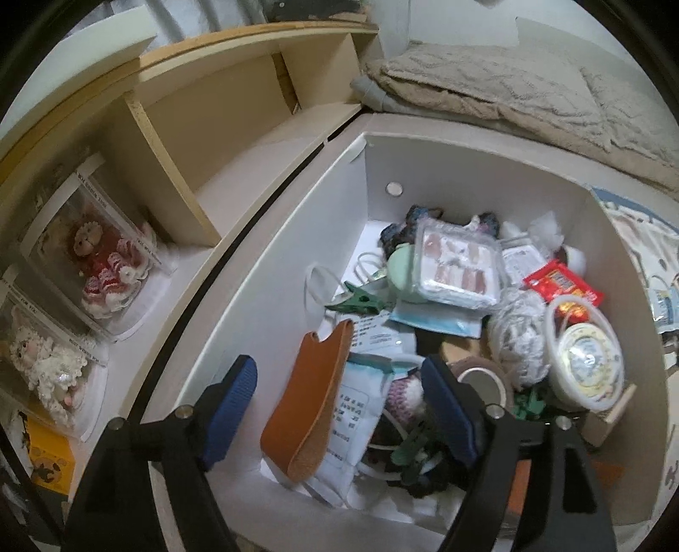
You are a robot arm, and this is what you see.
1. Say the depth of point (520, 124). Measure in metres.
0.442
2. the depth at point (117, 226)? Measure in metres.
0.230
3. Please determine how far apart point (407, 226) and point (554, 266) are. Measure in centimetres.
14.8
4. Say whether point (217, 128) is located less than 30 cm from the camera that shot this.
no
